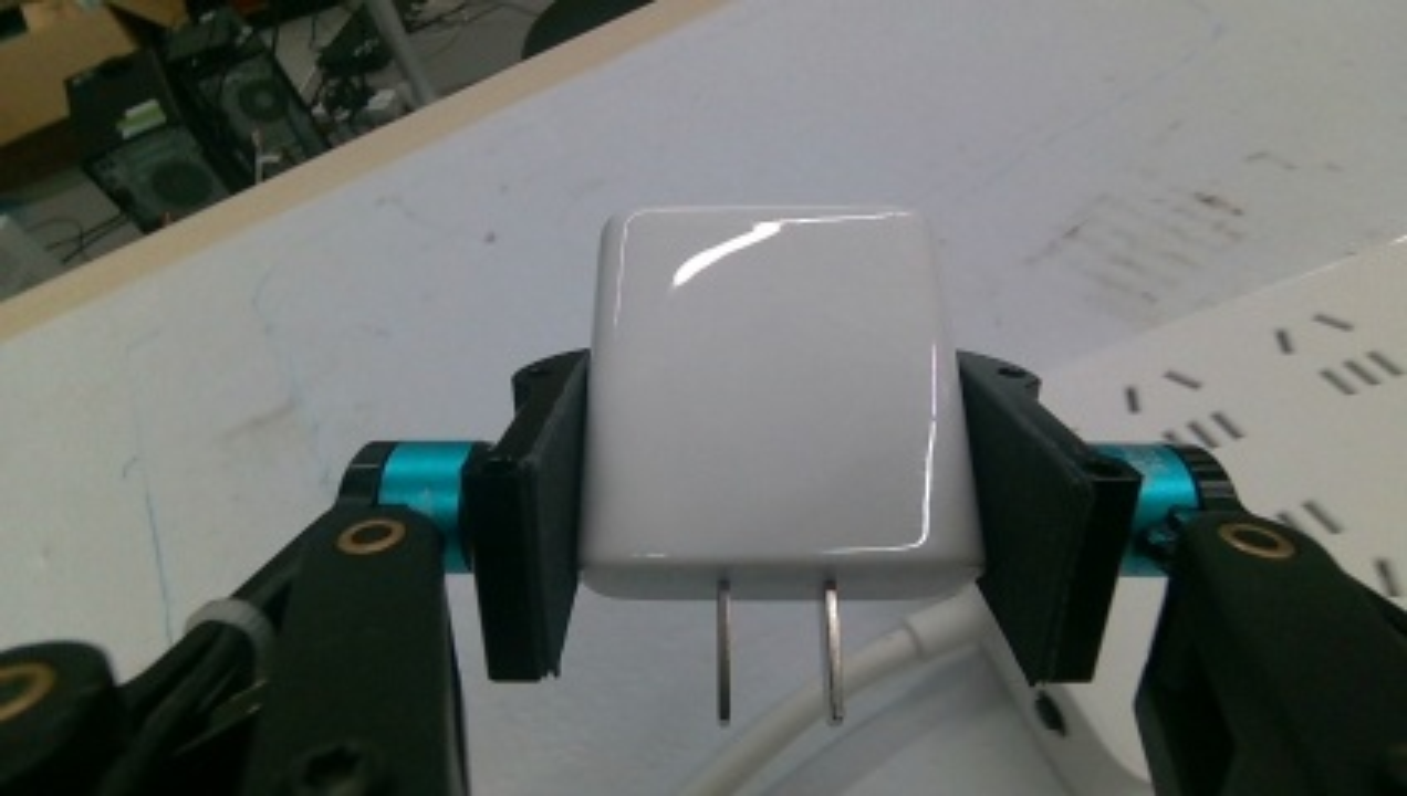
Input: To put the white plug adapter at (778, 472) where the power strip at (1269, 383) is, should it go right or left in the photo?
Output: right
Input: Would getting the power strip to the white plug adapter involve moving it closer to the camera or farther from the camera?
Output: closer
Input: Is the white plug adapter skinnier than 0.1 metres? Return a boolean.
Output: true
